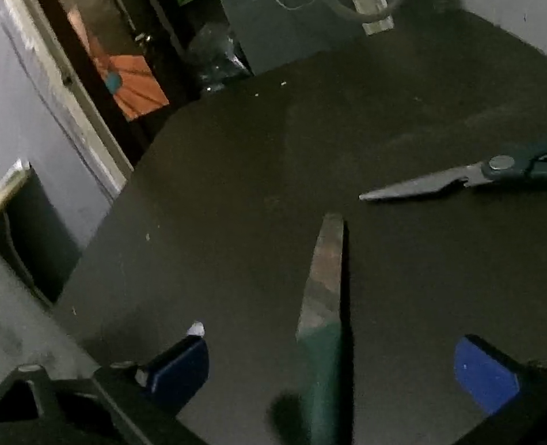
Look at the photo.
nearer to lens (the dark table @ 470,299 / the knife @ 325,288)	the dark table
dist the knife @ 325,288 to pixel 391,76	29.1 cm
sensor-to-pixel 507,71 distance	32.9 cm
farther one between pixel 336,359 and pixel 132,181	pixel 132,181
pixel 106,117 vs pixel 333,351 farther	pixel 106,117
